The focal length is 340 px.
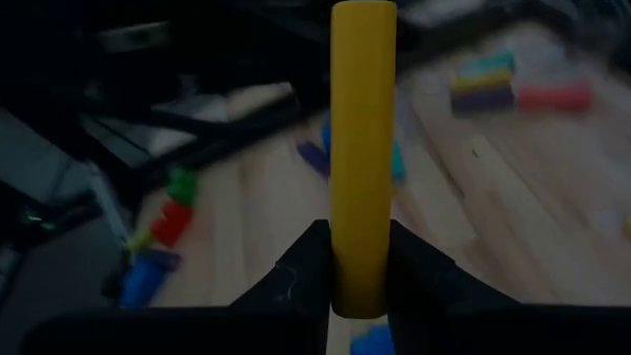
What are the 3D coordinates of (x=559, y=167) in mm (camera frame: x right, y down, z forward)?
(265, -10, 365)

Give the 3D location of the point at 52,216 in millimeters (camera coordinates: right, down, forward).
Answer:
(-508, 76, 670)

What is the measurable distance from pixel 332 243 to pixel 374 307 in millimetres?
20

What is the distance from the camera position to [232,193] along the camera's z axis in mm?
544

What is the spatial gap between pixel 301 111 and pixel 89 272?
1.416 ft

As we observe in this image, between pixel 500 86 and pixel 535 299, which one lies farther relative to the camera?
pixel 500 86

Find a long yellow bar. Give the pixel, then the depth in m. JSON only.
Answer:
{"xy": [363, 143], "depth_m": 0.081}

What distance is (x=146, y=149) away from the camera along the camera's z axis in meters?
0.687

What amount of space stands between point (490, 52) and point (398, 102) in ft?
0.519

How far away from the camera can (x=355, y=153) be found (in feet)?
0.269

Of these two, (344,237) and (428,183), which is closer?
(344,237)

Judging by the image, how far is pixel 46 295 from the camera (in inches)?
22.32

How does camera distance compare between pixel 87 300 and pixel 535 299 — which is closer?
pixel 535 299

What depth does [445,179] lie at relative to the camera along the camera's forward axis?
41.1 cm

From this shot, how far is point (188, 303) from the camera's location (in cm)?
44.5

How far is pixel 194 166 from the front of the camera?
2.004 feet

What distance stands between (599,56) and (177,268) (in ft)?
2.077

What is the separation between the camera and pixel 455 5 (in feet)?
1.990
